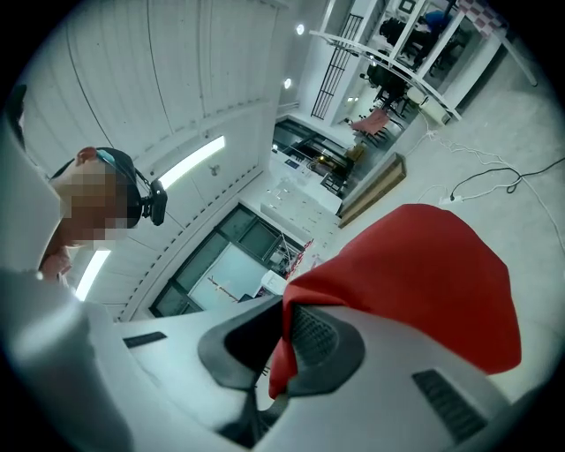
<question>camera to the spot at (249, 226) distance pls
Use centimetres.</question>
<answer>344.4 centimetres</answer>
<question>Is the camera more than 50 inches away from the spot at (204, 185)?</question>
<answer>Yes</answer>
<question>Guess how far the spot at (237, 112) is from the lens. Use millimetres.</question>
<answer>1738 millimetres</answer>
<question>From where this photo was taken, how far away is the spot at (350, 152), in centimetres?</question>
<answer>485.8 centimetres</answer>
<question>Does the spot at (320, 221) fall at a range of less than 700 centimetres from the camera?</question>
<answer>Yes</answer>
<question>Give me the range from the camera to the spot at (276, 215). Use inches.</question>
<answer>118.3 inches</answer>
